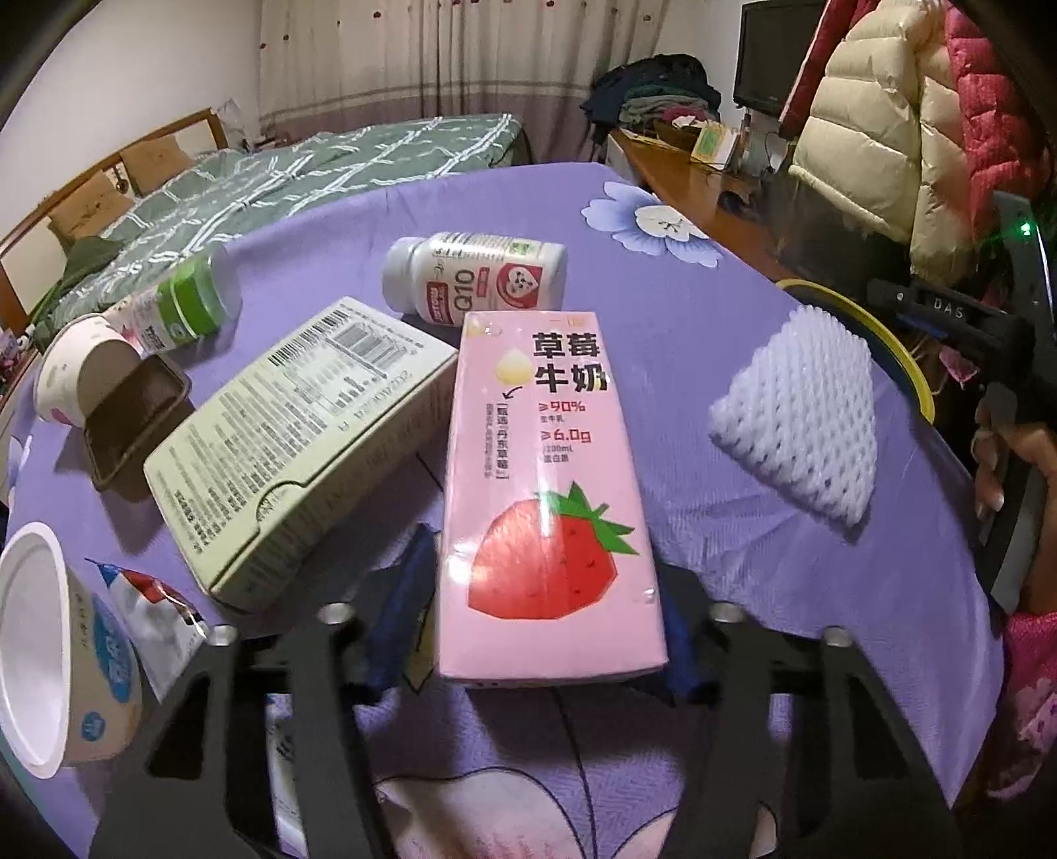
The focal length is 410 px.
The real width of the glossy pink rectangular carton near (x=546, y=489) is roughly 4.8 centimeters.
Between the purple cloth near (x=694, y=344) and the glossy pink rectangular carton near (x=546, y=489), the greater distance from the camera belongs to the purple cloth.
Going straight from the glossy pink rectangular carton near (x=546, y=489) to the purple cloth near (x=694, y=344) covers 14.8 centimeters.
